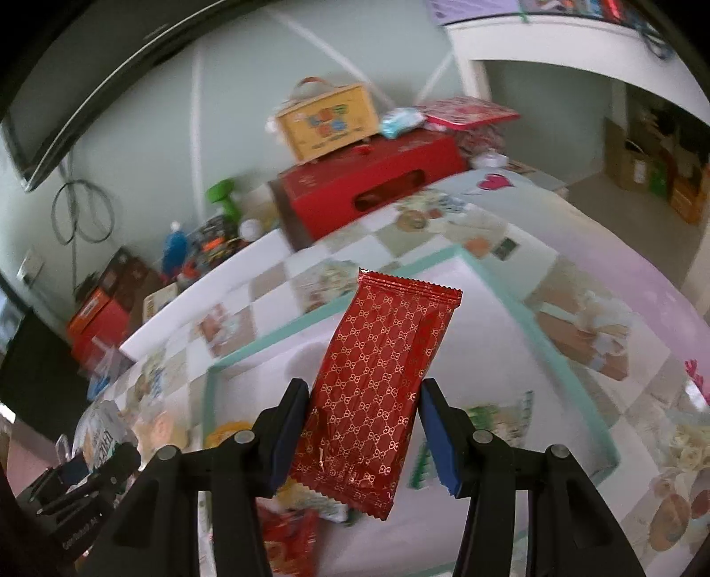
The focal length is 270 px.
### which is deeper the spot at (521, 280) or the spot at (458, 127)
The spot at (458, 127).

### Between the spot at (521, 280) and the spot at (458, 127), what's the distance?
37.2 centimetres.

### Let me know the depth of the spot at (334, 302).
25.0 centimetres.

